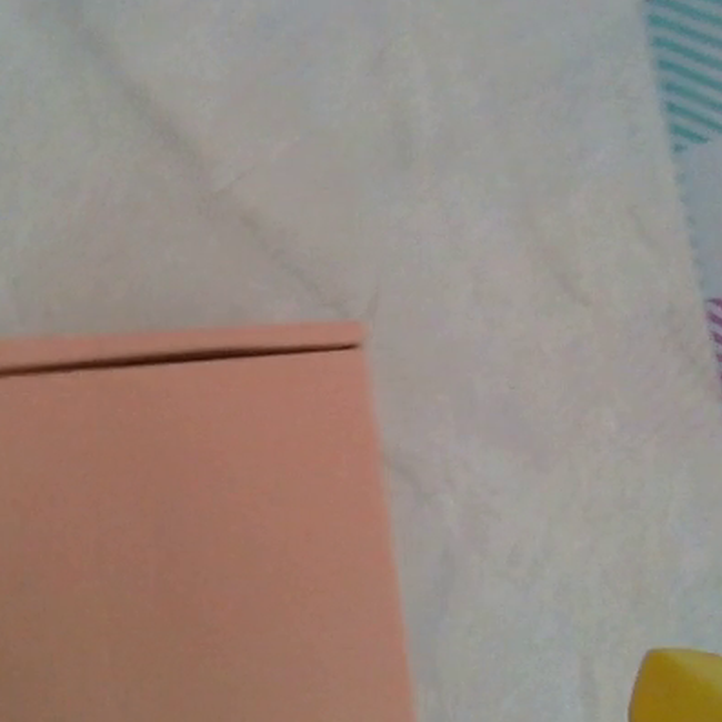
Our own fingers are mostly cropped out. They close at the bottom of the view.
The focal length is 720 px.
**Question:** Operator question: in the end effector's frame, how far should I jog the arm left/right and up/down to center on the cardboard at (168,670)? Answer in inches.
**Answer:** 0.8 inches to the left / 1.3 inches down

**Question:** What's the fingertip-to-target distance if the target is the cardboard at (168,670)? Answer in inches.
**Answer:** 2.1 inches

